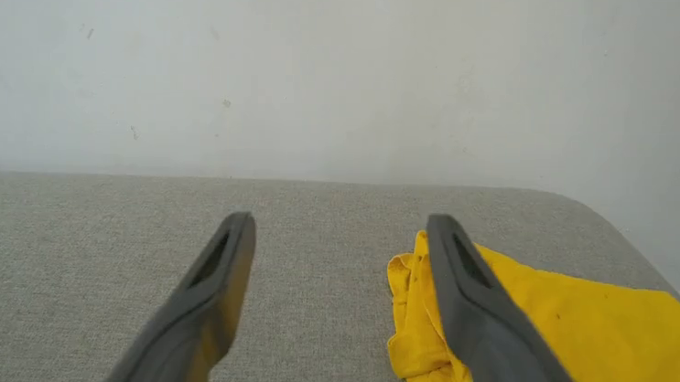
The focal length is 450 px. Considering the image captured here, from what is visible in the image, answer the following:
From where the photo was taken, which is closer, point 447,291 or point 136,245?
point 447,291

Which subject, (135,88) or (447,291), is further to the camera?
(135,88)

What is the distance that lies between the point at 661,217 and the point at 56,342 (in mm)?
775

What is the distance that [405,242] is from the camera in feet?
1.324

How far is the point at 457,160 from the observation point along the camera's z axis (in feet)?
2.043

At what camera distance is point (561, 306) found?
0.306 meters

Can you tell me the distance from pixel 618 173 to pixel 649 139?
0.198 feet

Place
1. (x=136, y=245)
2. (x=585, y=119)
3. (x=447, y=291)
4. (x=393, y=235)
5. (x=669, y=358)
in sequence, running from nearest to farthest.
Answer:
1. (x=447, y=291)
2. (x=669, y=358)
3. (x=136, y=245)
4. (x=393, y=235)
5. (x=585, y=119)

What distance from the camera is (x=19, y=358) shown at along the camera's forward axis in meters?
0.269

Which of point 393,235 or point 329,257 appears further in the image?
point 393,235

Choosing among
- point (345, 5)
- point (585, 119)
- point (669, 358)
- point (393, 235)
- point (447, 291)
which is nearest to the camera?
point (447, 291)

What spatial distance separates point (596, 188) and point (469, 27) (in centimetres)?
31.3

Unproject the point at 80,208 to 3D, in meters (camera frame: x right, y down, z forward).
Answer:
(-0.239, 0.016, 0.416)

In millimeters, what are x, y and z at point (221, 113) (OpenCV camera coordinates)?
(-155, -101, 581)

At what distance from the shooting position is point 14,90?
1.841ft

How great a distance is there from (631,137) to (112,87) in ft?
2.255

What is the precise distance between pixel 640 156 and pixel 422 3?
382 mm

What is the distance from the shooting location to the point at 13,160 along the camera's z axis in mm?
616

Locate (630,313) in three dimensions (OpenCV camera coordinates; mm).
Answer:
(203, 86, 317)

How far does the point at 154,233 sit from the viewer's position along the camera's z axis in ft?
1.264

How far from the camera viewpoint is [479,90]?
569mm

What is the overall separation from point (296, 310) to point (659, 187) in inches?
23.71

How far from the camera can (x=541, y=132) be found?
0.601 m
